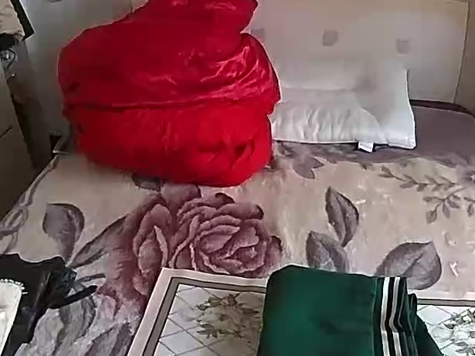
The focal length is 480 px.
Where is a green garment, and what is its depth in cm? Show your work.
Pixel: (347, 341)
Endpoints: (262, 331), (440, 351)
Size in pixels = sqrt((440 - 262)^2 + (351 - 331)^2) = 179 px
True size: about 37.8 cm
Distance = focal length * true size / size in pixels = 480 * 37.8 / 179 = 101.4 cm
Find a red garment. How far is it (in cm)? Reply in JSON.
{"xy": [167, 90], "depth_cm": 129.7}
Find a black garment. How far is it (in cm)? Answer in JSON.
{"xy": [47, 283], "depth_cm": 103.1}
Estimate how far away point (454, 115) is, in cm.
180.4
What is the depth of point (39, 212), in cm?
127.7
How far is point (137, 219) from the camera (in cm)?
126.8
